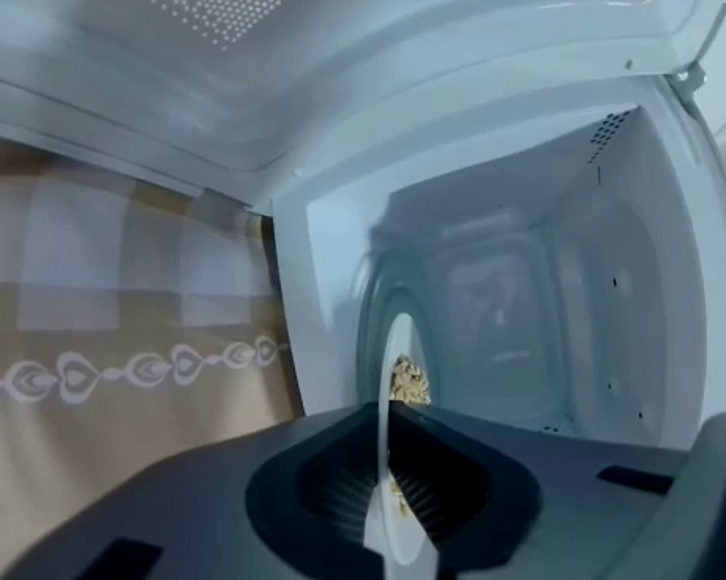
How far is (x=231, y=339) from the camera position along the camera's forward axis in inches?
4.55

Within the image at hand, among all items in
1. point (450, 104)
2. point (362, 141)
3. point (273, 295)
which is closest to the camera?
point (450, 104)

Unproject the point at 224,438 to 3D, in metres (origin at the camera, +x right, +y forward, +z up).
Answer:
(-0.069, 0.097, -0.073)

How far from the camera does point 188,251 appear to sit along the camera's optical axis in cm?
10.3

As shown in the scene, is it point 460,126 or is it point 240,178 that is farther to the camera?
point 240,178

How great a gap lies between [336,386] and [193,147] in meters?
0.13

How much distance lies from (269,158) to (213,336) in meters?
0.09

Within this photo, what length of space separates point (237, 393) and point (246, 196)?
0.11 metres

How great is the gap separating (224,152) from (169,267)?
0.194ft

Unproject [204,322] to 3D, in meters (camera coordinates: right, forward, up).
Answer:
(-0.078, 0.105, -0.016)

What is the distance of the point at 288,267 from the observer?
12.5 centimetres

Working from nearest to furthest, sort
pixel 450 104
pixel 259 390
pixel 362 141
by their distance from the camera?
pixel 450 104
pixel 362 141
pixel 259 390

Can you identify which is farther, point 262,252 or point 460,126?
point 262,252

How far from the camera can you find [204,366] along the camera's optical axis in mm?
100

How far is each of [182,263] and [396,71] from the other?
0.405 feet

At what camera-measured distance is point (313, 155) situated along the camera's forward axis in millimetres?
109

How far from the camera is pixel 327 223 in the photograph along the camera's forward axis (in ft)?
0.45

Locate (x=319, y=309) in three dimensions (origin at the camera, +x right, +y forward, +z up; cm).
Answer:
(-2.2, 12.0, -1.0)

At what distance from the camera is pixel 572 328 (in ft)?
0.81

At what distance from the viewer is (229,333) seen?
11.5cm

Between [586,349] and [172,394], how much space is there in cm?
39.6

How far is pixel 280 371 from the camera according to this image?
13.8 cm
